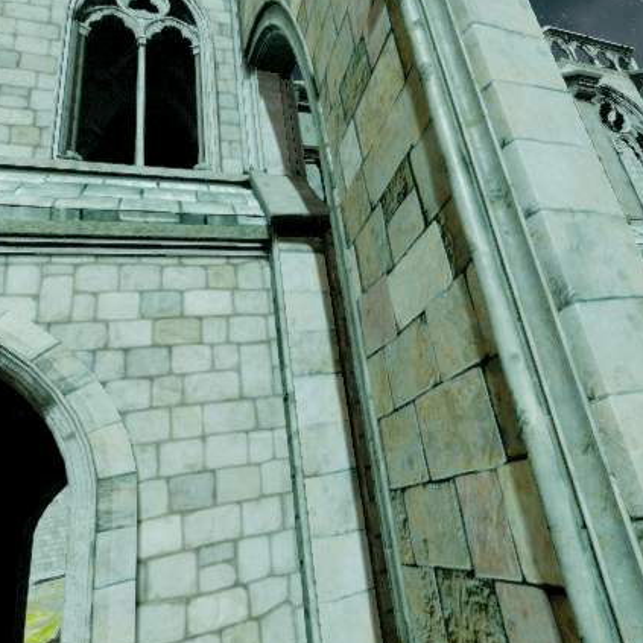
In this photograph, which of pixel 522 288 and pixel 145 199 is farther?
pixel 145 199

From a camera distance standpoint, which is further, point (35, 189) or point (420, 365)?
point (35, 189)

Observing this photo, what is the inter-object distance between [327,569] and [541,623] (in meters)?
3.36

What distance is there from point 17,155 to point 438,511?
687cm

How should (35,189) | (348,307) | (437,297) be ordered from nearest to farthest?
(437,297) → (348,307) → (35,189)

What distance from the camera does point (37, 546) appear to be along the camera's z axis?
36.1 metres

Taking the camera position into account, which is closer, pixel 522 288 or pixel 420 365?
pixel 522 288

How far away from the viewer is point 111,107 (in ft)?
35.1

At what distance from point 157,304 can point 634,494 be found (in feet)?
16.6

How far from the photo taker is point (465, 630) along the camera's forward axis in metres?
2.31

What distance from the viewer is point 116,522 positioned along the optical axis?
482 cm

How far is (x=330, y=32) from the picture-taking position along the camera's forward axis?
150 inches

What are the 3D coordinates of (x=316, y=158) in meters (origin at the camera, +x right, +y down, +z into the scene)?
(-0.06, -2.98, 8.64)

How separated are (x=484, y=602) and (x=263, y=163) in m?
6.42

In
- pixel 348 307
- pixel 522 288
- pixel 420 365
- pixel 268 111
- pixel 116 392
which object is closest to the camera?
pixel 522 288

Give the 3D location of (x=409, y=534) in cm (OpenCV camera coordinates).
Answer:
(51, 118, 282)

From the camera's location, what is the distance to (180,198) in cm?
633

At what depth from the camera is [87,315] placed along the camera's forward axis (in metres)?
5.44

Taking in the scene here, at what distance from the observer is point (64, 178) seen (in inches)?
254

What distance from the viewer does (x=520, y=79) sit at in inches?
82.6

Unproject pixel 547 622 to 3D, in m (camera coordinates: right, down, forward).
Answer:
(0.82, 1.07, 1.77)

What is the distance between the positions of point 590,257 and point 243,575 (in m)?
4.48

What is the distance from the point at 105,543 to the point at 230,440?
1.32 m
